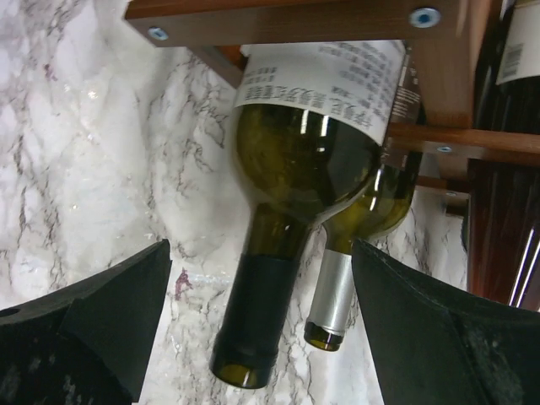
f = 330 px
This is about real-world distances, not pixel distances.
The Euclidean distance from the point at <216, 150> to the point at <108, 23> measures fourteen centimetres.
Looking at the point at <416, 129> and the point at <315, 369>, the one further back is the point at <315, 369>.
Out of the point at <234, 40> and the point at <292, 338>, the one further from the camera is the point at <292, 338>.
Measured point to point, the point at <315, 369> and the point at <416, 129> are twenty-five centimetres apart.
